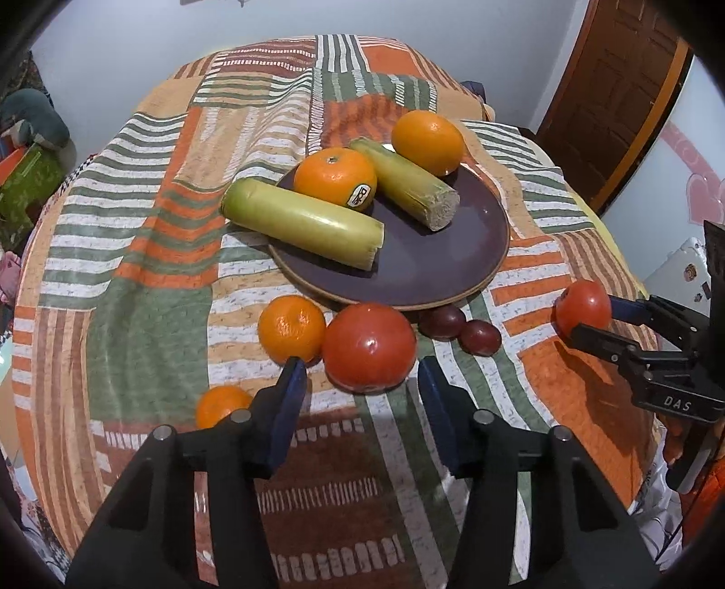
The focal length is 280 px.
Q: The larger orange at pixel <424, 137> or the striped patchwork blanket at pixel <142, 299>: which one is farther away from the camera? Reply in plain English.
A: Farther: the larger orange
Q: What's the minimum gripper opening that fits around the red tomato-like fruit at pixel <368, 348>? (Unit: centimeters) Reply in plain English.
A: Looks like 4.4 centimeters.
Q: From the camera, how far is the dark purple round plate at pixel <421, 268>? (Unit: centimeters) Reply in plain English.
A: It's about 18.9 centimeters away.
